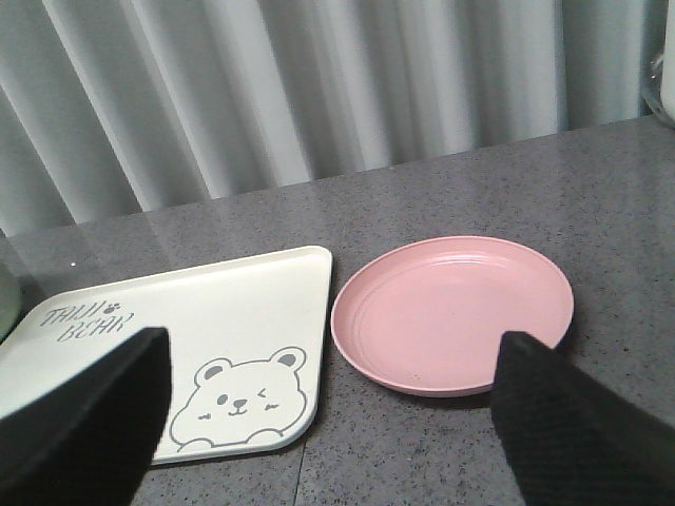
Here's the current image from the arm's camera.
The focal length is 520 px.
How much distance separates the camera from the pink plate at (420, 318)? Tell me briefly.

The depth is 46 centimeters.

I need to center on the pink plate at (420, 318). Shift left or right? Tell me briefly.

Going by the photo, right.

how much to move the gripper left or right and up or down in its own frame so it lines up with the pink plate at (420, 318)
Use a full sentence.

It's 7 centimeters to the right and 16 centimeters down in the gripper's frame.

